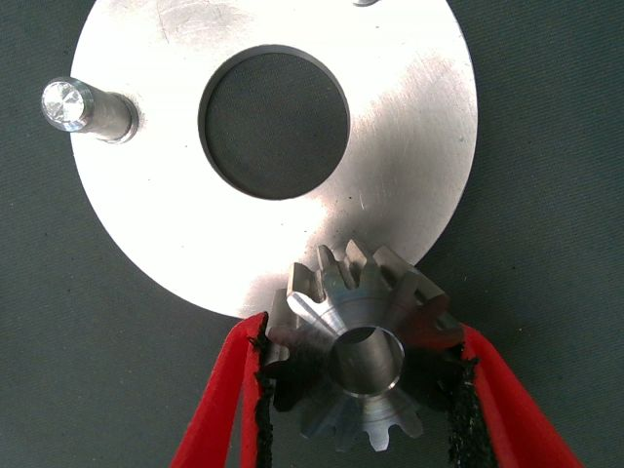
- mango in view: no
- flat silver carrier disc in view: yes
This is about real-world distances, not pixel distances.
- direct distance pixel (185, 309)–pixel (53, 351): 2.1 in
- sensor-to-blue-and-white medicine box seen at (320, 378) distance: not visible
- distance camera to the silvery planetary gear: 3.0 in
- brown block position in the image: not in the image
